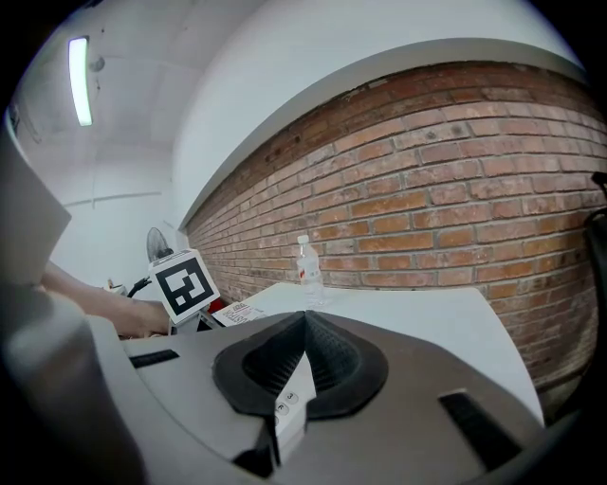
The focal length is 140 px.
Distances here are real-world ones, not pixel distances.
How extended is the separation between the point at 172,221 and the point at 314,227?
9.059 ft

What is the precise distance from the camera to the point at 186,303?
4.89 inches

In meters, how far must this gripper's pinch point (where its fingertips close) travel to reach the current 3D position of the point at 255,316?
0.325

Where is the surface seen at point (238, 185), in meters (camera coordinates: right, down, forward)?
(-0.420, -0.359, 0.833)

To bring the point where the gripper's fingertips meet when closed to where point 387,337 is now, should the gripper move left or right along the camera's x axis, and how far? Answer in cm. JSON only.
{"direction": "right", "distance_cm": 5.4}

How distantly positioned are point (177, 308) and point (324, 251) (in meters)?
0.483

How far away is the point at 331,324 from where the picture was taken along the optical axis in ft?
0.281

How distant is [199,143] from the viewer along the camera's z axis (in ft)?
2.828

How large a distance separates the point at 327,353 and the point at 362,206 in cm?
43.9

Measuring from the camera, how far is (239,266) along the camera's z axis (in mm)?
997

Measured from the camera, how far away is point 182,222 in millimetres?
1606

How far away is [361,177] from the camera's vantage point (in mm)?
420

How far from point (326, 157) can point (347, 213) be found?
0.220 meters

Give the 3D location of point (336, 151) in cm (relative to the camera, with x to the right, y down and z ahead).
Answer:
(11.1, -31.8, 44.9)

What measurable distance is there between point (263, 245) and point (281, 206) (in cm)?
25.4

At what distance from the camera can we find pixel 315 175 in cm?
51.5

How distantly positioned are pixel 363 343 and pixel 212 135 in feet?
3.765

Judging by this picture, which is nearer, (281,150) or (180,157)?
(281,150)

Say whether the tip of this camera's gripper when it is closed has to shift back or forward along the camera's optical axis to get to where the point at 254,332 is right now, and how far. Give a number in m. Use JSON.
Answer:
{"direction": "back", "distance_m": 0.032}

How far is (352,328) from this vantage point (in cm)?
8.0

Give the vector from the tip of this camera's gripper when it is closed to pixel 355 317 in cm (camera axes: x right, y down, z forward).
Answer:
(14.0, 14.8, 23.2)

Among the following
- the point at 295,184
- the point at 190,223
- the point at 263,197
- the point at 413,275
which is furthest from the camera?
the point at 190,223

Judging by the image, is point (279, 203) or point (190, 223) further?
point (190, 223)

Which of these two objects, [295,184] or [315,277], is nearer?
[315,277]

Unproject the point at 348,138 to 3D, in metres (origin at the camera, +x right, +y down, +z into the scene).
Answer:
(0.149, -0.349, 0.415)

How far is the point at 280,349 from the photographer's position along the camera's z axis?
0.075 meters

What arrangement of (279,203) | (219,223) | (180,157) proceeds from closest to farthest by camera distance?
1. (279,203)
2. (219,223)
3. (180,157)
